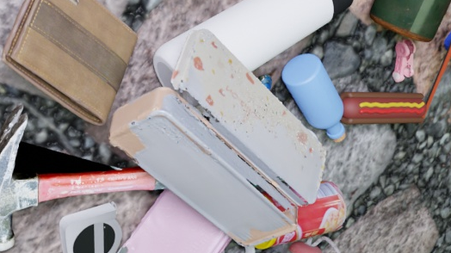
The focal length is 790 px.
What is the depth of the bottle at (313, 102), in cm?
92.9
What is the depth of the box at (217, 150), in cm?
76.5
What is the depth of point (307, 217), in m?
0.939
